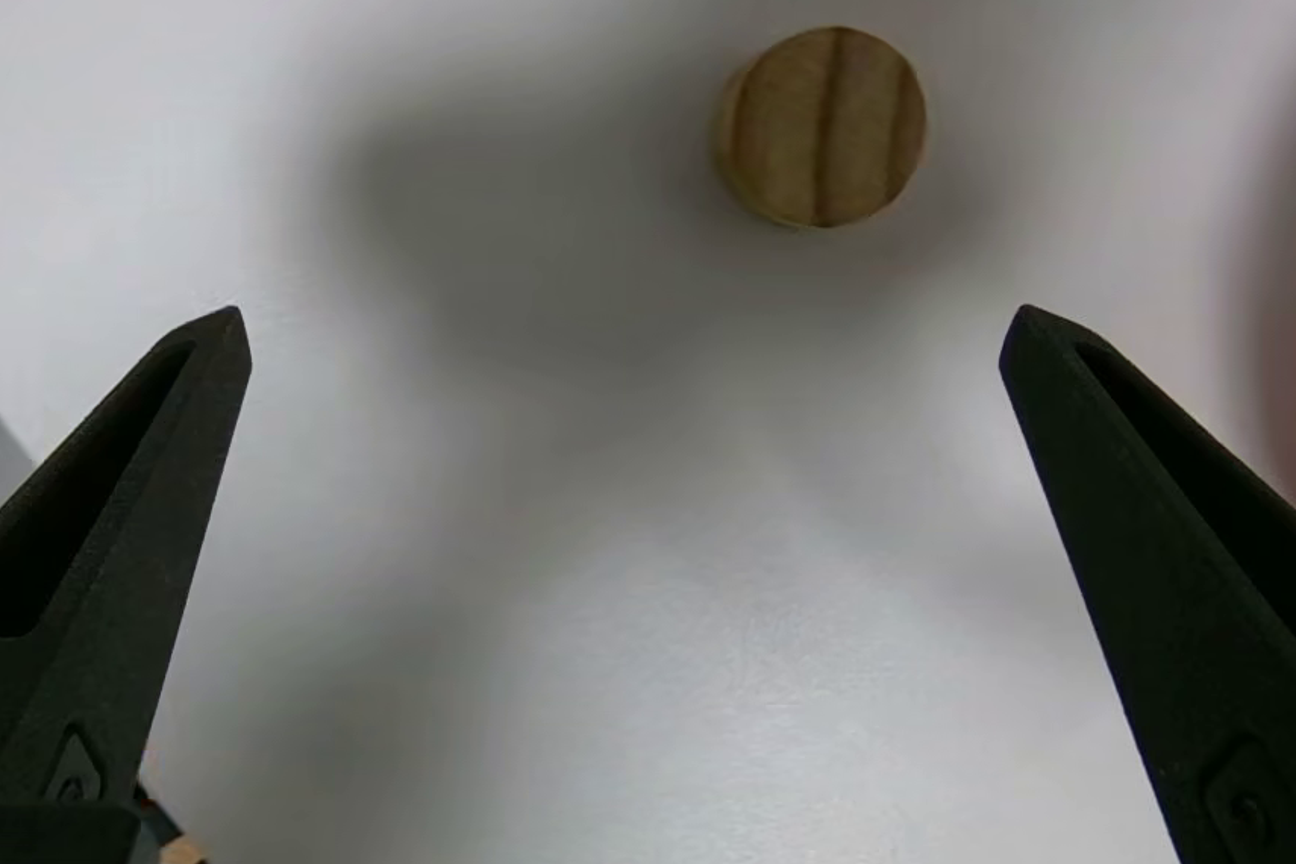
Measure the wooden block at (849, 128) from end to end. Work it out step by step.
Physical span ≈ 3.3 cm
Endpoints: (716, 128), (925, 128)
Span in pixels = 925 - 716 = 209 px
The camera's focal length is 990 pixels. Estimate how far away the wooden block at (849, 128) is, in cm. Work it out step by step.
Depth = focal length × physical span / span in pixels = 990 × 3.3 / 209 = 15.6 cm
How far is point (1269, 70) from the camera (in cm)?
17.7
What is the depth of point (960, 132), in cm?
18.0
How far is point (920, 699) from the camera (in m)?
0.201
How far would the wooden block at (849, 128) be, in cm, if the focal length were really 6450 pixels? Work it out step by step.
Depth = focal length × physical span / span in pixels = 6450 × 3.3 / 209 = 101.8 cm
